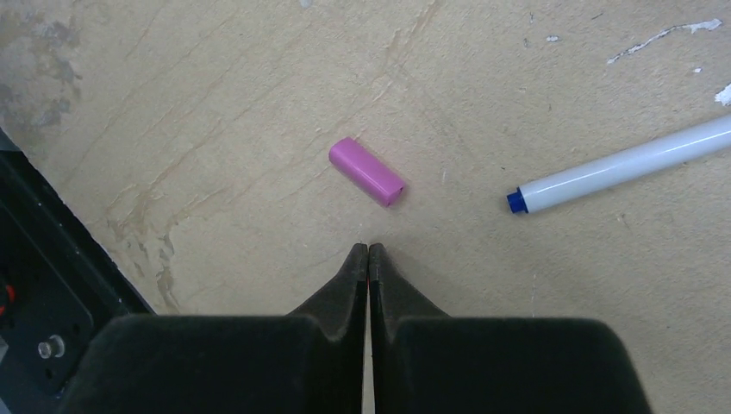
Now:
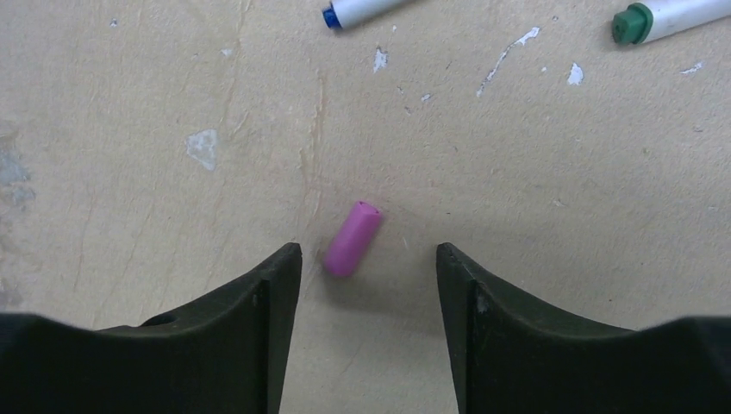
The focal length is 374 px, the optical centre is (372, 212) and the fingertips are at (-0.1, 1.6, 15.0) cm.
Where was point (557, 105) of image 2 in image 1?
[685, 116]
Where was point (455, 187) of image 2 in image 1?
[526, 146]
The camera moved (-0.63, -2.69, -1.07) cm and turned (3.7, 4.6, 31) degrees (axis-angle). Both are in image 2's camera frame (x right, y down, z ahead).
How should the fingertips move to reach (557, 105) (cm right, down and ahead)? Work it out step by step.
Match in image 1: (685, 116)
Lens distortion: small
Without the rotation = (685, 116) rotated by (-3.7, -4.6, -31) degrees = (553, 17)
Shift in y = 17 - 105 = -88 px
Pixels from centre = 17 - 212 = -195 px
Depth = (focal length · move down - pixels from centre · move ahead) / shift = (374 · (-2.69) - (-195) · (-1.07)) / (-88) = (-1006.06 - 208.65) / (-88) = -1214.71 / (-88) = 13.8 cm
Right of the camera = (x - centre x) · depth / focal length = (557 - 372) · 13.8 / 374 = 6.8 cm
Down from the camera = (y - centre y) · depth / focal length = (105 - 212) · 13.8 / 374 = -3.9 cm
Offset = (right, down, depth) - fingertips = (6.8, -3.9, 13.8) - (-0.1, 1.6, 15.0) = (6.9, -5.5, -1.2) cm
Between the fingers? no
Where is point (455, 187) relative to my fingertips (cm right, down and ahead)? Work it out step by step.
Match in image 1: (526, 146)
Lens distortion: small
Without the rotation = (526, 146) rotated by (-3.7, -4.6, -31) degrees = (444, 112)
Shift in y = 112 - 187 = -75 px
Pixels from centre = 112 - 212 = -100 px
Depth = (focal length · move down - pixels from centre · move ahead) / shift = (374 · (-2.69) - (-100) · (-1.07)) / (-75) = (-1006.06 - 107) / (-75) = -1113.06 / (-75) = 14.8 cm
Right of the camera = (x - centre x) · depth / focal length = (455 - 372) · 14.8 / 374 = 3.3 cm
Down from the camera = (y - centre y) · depth / focal length = (187 - 212) · 14.8 / 374 = -1.0 cm
Offset = (right, down, depth) - fingertips = (3.3, -1.0, 14.8) - (-0.1, 1.6, 15.0) = (3.4, -2.6, -0.2) cm
Between the fingers? no
